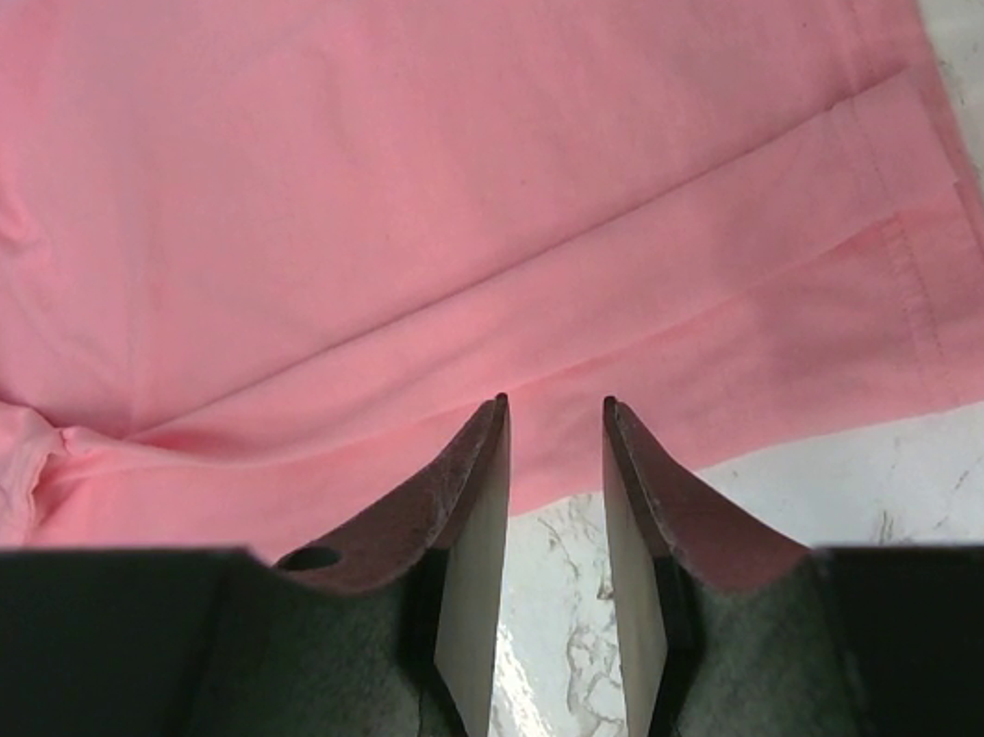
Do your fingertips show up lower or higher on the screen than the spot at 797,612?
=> higher
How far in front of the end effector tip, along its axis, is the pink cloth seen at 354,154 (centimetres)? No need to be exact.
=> 15 cm
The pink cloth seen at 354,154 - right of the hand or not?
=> no
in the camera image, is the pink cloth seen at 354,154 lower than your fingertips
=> no
